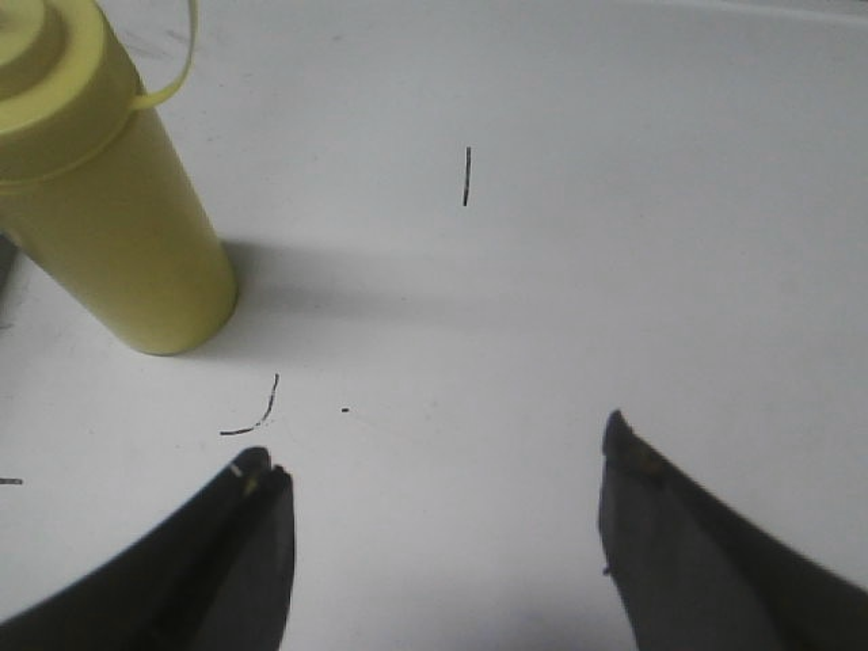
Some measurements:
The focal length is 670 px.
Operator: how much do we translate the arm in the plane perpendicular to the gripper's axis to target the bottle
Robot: Left 10.5cm, up 2.8cm.
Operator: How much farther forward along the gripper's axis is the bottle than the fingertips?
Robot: 10.7cm.
